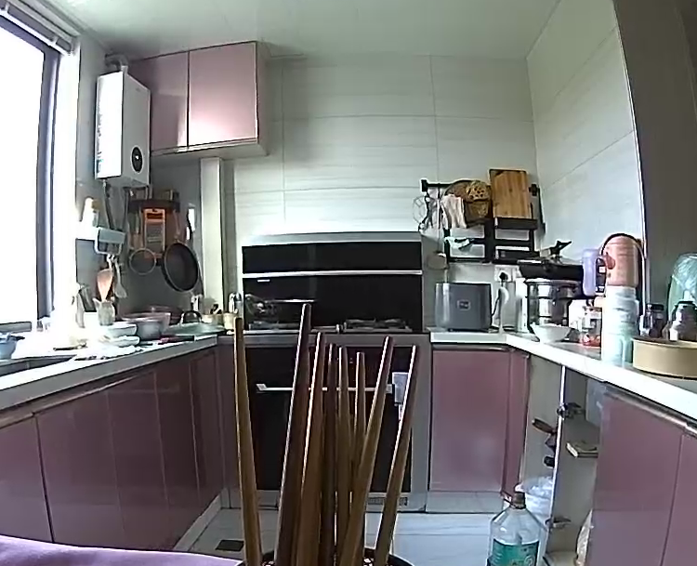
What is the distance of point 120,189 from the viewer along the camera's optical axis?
8.501ft

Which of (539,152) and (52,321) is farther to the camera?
(539,152)

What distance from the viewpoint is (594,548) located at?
120.7 cm

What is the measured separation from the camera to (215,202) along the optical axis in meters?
2.902

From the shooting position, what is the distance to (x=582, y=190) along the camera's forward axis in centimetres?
222.0

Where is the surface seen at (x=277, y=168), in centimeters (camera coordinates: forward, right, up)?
(297.1, -36.1, 61.4)

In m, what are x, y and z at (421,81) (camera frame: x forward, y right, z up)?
(2.957, 0.402, 1.112)

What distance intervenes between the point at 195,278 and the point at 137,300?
1.167ft

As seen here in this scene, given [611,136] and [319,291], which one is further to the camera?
[319,291]

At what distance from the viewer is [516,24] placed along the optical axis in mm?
2504

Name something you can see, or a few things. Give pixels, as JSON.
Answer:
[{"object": "water bottle", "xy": [513, 534]}]

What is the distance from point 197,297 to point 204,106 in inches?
38.83

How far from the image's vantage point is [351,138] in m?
2.961

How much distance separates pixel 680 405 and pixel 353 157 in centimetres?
234.7

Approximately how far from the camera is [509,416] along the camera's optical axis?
229.9 centimetres

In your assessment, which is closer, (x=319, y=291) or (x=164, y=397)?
(x=164, y=397)

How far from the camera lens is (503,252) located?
2864mm

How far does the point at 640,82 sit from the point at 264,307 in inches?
71.82
